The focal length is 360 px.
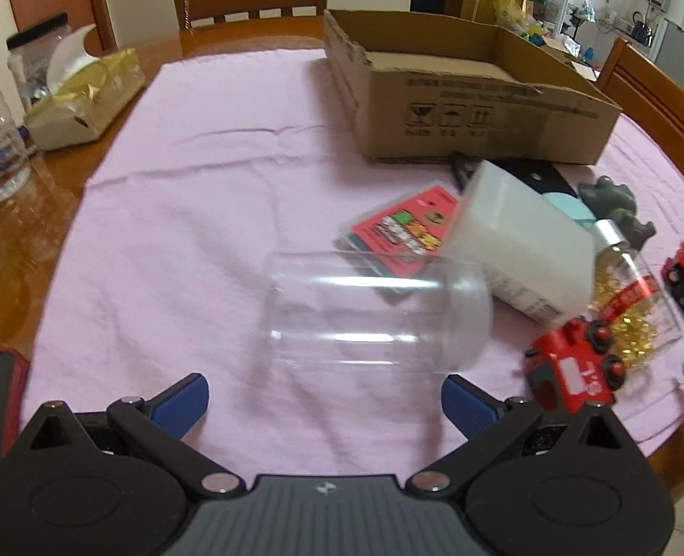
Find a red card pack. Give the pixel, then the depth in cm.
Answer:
[402, 232], 20.4 cm

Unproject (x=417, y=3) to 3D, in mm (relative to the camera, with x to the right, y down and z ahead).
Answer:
(852, -2988, 2967)

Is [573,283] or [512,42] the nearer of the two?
[573,283]

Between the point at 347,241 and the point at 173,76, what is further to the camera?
the point at 173,76

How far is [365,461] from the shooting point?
0.456 feet

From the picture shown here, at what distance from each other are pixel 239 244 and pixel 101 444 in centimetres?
14.6

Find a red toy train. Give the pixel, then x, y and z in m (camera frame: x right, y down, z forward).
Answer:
(575, 368), at (0.112, 0.042, 0.139)

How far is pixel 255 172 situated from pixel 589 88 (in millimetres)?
339

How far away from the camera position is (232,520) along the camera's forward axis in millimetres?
46

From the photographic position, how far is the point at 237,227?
0.213 m

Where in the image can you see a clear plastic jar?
(368, 316)

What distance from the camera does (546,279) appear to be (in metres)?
0.157

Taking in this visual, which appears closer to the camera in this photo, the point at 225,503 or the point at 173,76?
the point at 225,503

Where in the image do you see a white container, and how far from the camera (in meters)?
[522, 239], 0.158 meters

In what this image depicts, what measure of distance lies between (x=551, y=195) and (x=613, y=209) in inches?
2.27

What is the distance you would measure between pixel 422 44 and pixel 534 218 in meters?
0.359

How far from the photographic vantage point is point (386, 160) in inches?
10.13

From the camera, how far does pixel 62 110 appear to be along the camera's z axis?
0.243 metres

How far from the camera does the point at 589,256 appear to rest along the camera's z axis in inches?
6.49

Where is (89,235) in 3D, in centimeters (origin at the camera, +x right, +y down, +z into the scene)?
(-17.7, -3.2, 20.5)

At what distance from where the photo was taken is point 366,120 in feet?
0.752

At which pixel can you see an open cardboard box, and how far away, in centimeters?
(469, 114), 23.1 centimeters

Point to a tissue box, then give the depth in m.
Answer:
[85,100], 0.250 m
